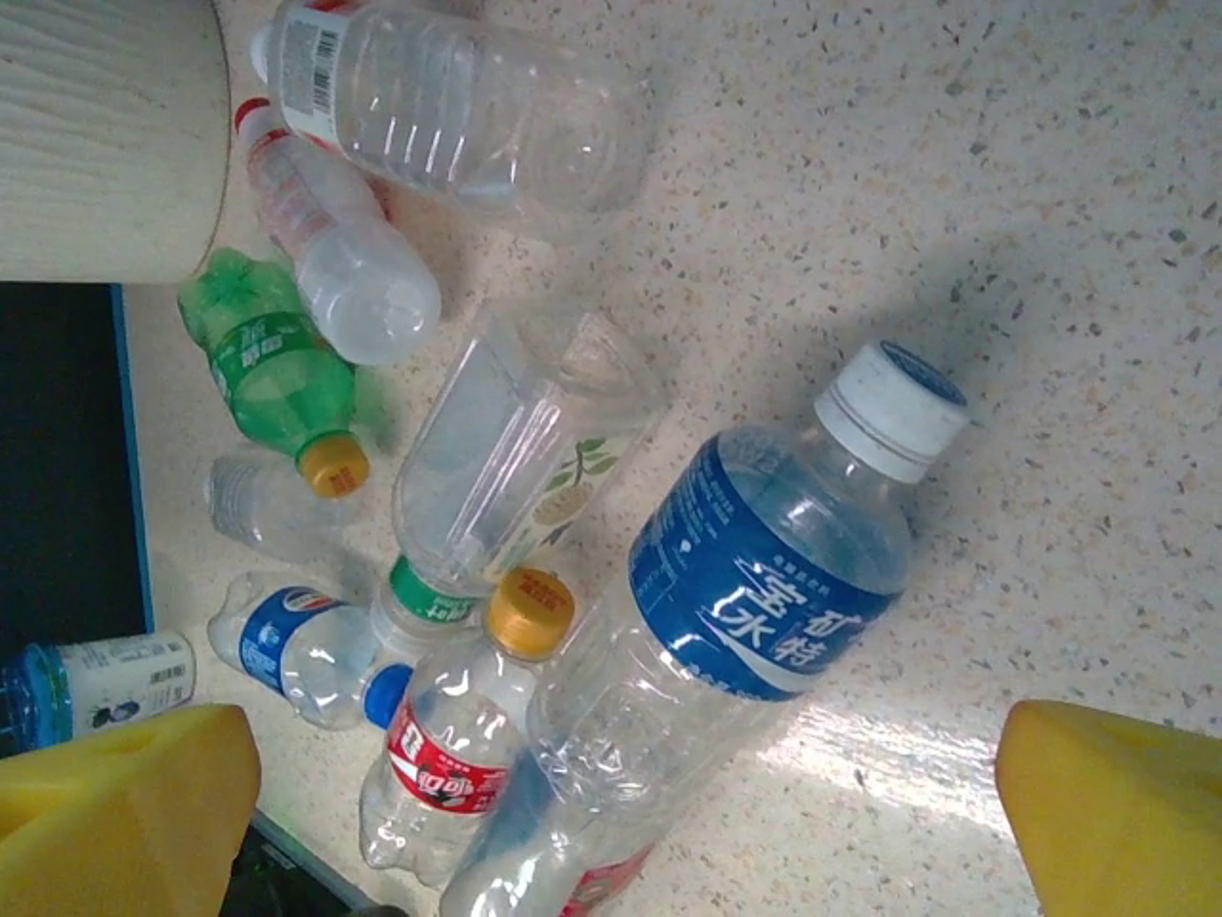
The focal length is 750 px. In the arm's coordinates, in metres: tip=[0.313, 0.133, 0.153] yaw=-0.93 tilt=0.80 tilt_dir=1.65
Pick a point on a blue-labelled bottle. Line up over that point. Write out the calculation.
Blue-labelled bottle: at (764, 572)
Where the gripper would land: (974, 562)
Offset right in the picture ≈ -0.028 m
Offset up in the picture ≈ 0.005 m
Picture right, in the arm's axes = (cos(yaw), sin(yaw)) = (cos(-0.93), sin(-0.93)) = (0.598, -0.802)
Picture up, in the arm's axes = (-sin(yaw), cos(yaw)) = (0.802, 0.598)
Move = offset right × picture right + offset up × picture up = -0.028 × (0.598, -0.802) + 0.005 × (0.802, 0.598) = (-0.013, 0.025) m
Target = tip + move = (0.313, 0.133) + (-0.013, 0.025) = (0.300, 0.158) m
Length of the move = √((-0.013)² + 0.025²) = 0.028 m
Lined up before the move (within 0.02 m)? 0.028 ≥ 0.02, so no
